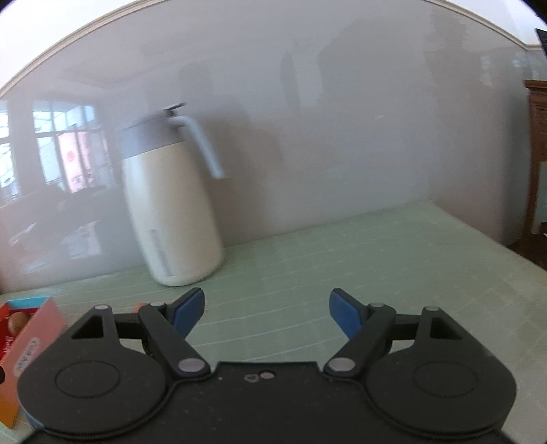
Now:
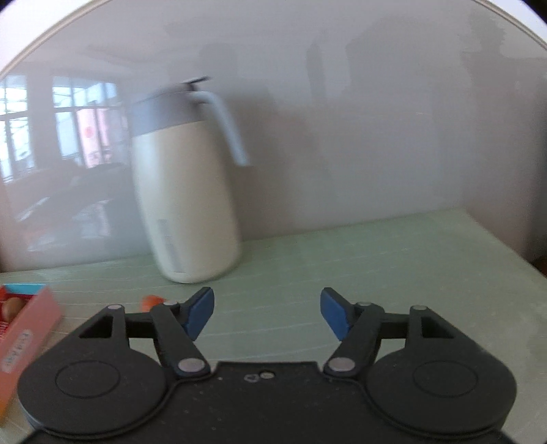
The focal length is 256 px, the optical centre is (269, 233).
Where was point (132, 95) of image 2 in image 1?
[116, 119]
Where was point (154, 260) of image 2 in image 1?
[145, 271]
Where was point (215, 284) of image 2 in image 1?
[203, 284]
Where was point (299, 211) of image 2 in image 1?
[274, 216]
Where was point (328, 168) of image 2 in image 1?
[297, 175]
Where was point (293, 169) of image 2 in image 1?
[266, 178]
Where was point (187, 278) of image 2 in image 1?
[178, 281]
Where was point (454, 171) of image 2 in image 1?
[418, 166]
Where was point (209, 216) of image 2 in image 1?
[194, 224]
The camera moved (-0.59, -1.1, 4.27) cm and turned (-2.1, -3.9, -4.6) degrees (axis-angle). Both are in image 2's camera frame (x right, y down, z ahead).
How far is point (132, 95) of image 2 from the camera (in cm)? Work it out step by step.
In image 1: (116, 119)
Lens distortion: too large to triangulate
Depth by eye ≈ 34.2 cm
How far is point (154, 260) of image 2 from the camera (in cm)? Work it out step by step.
In image 1: (145, 271)
Lens distortion: too large to triangulate
Depth by eye ≈ 41.0 cm
